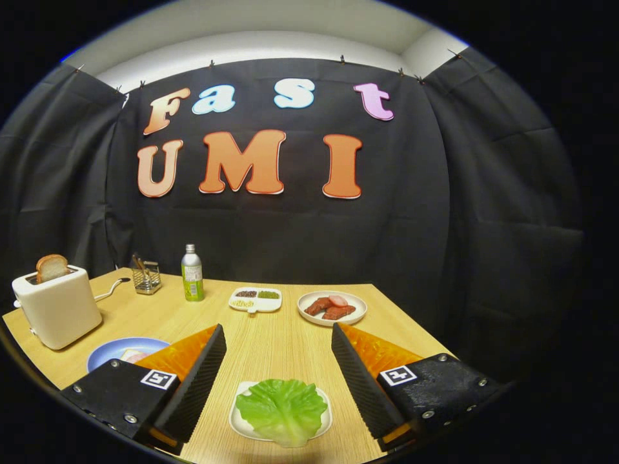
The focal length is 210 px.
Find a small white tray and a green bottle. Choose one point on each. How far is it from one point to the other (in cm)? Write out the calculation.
Small white tray: pixel (248, 304), depth ≈ 60.4 cm
Green bottle: pixel (190, 263), depth ≈ 59.6 cm
Offset in the image plane ≈ 22.2 cm
Depth offset = 60.4 - 59.6 = 0.8 cm
Straight-line distance = √(offset in the image plane² + depth offset²) = √(22.2² + 0.8²) = 22.2 cm
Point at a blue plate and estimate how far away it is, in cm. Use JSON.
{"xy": [150, 346], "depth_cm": 32.7}
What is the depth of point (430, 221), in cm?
73.9
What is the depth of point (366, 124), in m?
0.730
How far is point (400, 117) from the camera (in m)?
0.696
